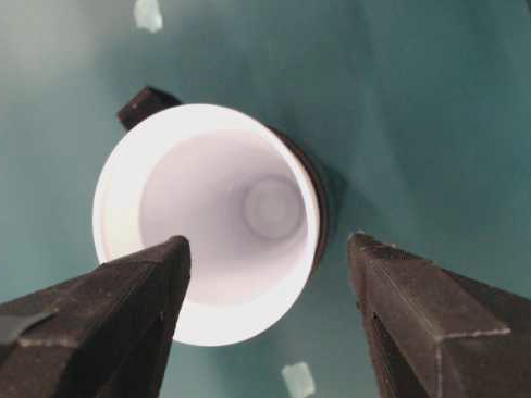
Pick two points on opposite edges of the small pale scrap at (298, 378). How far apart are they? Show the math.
Real span ≈ 1.6 cm
Edge pixels: (293, 365), (306, 397)
Apparent span = √((306 − 293)² + (397 − 365)²) = 35 px
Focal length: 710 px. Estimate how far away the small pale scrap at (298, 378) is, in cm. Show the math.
Depth = focal length × real span ÷ apparent span = 710 × 1.6 ÷ 35 = 32.5 cm
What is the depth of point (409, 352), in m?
0.110
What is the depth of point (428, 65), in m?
0.305
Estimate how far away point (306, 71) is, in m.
0.312
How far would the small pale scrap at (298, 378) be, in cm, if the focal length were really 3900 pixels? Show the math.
Depth = focal length × real span ÷ apparent span = 3900 × 1.6 ÷ 35 = 178.3 cm
